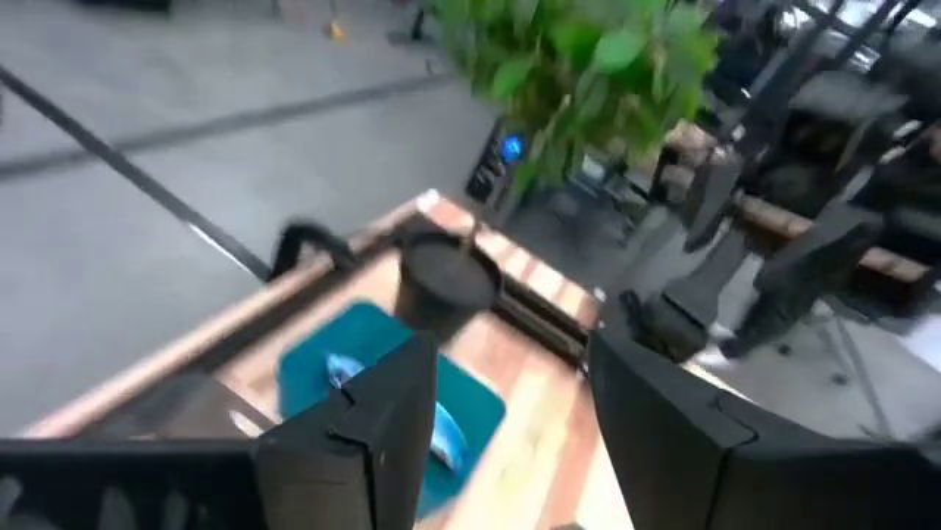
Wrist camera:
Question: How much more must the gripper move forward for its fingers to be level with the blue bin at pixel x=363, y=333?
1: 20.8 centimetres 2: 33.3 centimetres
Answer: 2

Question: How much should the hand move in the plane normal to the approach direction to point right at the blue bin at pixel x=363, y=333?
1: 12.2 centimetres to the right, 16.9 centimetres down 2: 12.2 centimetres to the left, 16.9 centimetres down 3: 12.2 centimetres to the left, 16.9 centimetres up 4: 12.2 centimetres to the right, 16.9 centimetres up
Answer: 2

